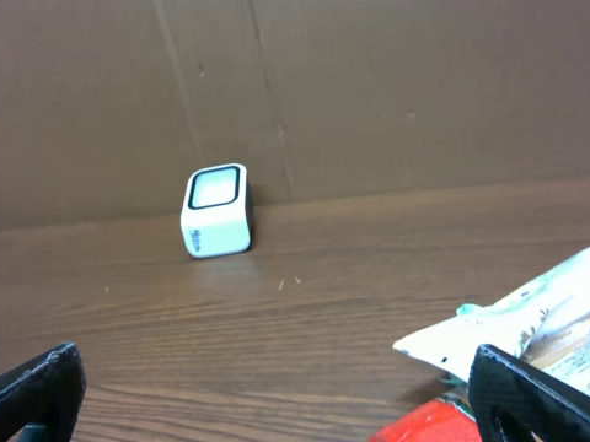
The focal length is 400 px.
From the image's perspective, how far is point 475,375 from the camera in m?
0.095

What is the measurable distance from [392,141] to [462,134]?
0.094 meters

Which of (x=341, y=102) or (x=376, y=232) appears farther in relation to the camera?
(x=341, y=102)

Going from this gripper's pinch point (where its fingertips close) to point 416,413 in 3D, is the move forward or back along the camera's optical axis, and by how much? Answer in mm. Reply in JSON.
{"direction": "forward", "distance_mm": 150}

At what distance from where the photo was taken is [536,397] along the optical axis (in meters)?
0.074

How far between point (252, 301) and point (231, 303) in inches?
0.92

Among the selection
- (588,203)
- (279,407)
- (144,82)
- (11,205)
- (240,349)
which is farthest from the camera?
(11,205)

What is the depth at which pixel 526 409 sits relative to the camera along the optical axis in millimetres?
77

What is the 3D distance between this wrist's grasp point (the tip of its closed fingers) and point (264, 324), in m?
0.308

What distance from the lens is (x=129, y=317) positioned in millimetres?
445

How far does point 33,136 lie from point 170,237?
360mm

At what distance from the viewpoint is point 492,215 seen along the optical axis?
1.648 ft

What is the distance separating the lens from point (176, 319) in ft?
1.402

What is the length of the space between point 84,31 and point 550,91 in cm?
67.3

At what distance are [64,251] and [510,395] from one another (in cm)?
71.8

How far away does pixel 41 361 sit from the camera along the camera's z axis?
0.078 m

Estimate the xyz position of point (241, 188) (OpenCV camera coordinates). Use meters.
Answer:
(-0.074, -0.045, 0.545)

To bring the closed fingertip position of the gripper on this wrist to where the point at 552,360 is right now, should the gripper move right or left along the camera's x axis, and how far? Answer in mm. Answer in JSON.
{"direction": "right", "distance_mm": 151}

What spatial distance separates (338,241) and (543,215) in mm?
241

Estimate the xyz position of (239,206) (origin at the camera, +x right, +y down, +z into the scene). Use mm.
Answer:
(-74, -18, 518)

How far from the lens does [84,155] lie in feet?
2.337

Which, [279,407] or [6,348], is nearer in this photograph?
[279,407]

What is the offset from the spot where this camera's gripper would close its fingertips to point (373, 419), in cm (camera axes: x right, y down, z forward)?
(6.0, 10.5, 18.8)

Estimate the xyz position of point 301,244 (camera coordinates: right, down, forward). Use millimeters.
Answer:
(8, 31, 523)

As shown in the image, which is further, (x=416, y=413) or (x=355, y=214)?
(x=355, y=214)

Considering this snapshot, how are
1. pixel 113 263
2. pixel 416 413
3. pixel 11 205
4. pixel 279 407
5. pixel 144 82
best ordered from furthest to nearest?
pixel 11 205 > pixel 144 82 > pixel 113 263 > pixel 279 407 > pixel 416 413

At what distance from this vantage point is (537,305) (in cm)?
27.4
